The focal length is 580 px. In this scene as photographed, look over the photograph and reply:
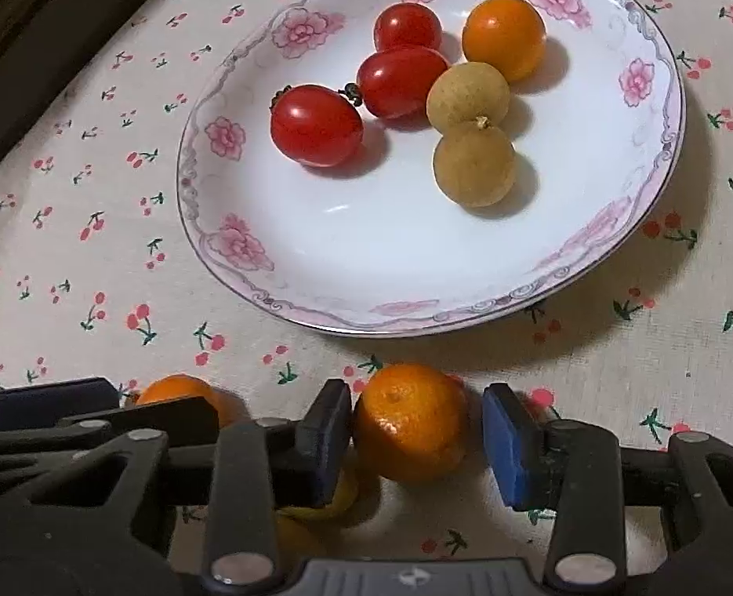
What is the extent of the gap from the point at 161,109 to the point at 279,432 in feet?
0.791

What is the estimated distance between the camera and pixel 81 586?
0.052 meters

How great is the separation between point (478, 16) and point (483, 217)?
0.078m

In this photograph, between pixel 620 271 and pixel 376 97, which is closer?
pixel 620 271

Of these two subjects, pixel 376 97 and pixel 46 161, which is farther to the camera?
pixel 46 161

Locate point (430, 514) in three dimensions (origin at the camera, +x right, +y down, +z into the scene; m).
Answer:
(0.018, 0.064, 0.163)

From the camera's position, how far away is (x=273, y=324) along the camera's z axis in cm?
20.8

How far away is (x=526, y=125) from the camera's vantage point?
8.03 inches

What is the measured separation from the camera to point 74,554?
0.057m

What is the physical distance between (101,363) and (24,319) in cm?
6.5

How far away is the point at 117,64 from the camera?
323 mm

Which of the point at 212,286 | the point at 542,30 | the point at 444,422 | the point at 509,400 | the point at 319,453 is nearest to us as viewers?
the point at 319,453

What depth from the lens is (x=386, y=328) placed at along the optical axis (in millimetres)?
154

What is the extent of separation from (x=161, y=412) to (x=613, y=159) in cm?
16.2

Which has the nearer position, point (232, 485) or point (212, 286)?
point (232, 485)

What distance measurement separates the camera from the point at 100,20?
0.342 meters

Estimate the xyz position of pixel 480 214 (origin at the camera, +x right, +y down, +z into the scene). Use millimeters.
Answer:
(38, -28, 193)

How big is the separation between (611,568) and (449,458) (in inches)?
3.82

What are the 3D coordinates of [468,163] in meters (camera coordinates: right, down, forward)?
(0.032, -0.042, 0.179)

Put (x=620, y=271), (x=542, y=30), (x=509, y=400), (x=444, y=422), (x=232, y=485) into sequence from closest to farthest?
(x=232, y=485)
(x=509, y=400)
(x=444, y=422)
(x=620, y=271)
(x=542, y=30)

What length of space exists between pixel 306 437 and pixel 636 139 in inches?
5.45

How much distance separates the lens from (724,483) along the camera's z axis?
0.074 metres

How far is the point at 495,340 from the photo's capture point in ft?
0.588
